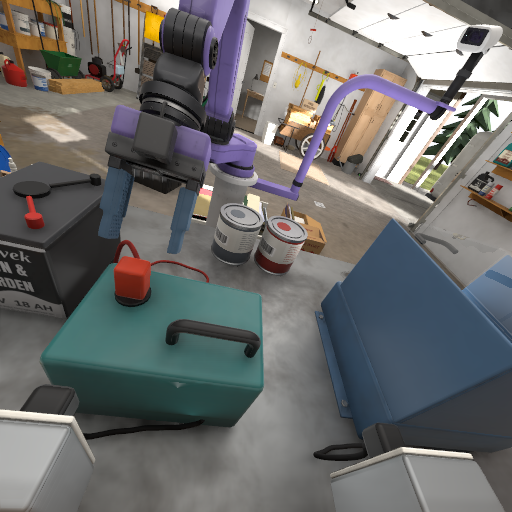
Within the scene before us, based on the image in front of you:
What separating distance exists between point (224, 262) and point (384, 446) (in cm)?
45.2

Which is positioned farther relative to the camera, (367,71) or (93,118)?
(367,71)

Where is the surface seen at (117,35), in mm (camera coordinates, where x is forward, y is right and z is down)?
(4964, -2978, -4742)

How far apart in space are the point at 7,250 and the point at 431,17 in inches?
169.74

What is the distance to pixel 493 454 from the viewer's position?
422 mm

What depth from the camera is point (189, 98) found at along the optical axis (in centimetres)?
23.3

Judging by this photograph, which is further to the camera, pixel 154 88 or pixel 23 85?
pixel 23 85

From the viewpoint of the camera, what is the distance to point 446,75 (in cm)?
384.5

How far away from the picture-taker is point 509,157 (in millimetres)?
2732

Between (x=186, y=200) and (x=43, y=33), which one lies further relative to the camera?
(x=43, y=33)

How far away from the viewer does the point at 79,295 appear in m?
0.388

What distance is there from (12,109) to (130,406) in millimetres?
4313

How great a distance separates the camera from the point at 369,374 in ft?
1.227

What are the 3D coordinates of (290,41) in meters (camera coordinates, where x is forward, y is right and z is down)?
(5.028, 0.751, -4.672)

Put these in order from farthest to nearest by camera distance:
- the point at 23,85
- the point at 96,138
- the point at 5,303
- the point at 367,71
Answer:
the point at 367,71, the point at 23,85, the point at 96,138, the point at 5,303

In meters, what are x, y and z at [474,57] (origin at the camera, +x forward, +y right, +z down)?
(0.609, 0.577, -0.524)

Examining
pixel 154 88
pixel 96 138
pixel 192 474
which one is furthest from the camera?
pixel 96 138

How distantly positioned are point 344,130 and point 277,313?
22.831ft

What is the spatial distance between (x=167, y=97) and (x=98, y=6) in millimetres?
7342

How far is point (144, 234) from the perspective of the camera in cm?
58.1

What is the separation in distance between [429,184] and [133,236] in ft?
37.251

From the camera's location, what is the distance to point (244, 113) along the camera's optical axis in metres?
7.869

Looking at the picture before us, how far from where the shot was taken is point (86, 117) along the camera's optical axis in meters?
3.385
